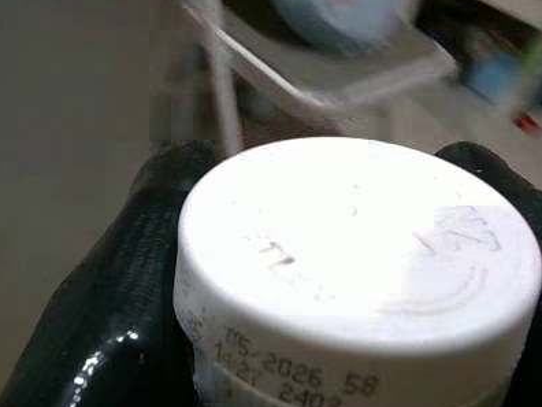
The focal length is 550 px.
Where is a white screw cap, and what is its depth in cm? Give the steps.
Pixel: (356, 270)
Edge pixels: (173, 302), (537, 302)
Span in pixels = 537 − 173 = 364 px
Actual span ≈ 3.8 cm
Depth = focal length × actual span ÷ span in pixels = 550 × 3.8 ÷ 364 = 5.7 cm
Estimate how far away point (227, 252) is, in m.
0.06
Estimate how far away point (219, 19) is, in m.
0.88
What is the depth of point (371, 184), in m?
0.07
